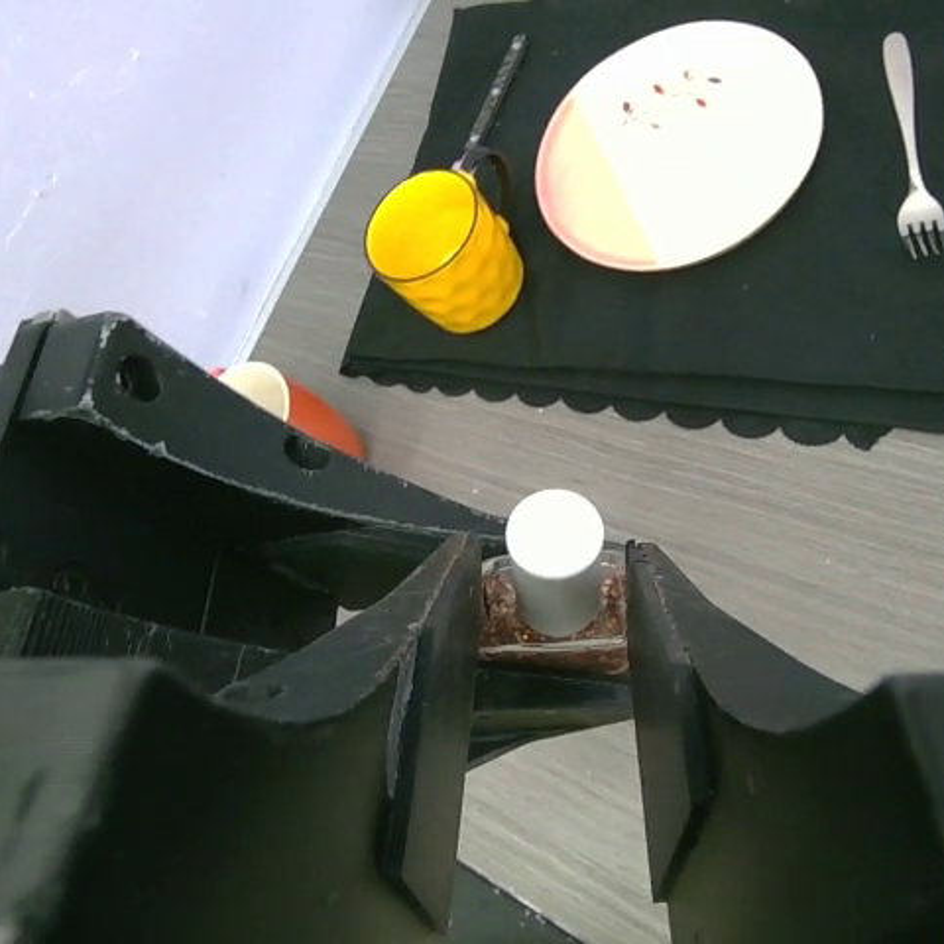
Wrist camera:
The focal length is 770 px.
If you stretched a string from the plate at pixel (679, 142) straight to the fork at pixel (909, 138), how long would it be? No need to be exact. -> 15 cm
How distant is the cap at pixel (557, 541) from the yellow cup at pixel (447, 250)? No need to be exact. -> 44 cm
How broad is the plate at pixel (679, 142)? No need to be exact. -> 21 cm
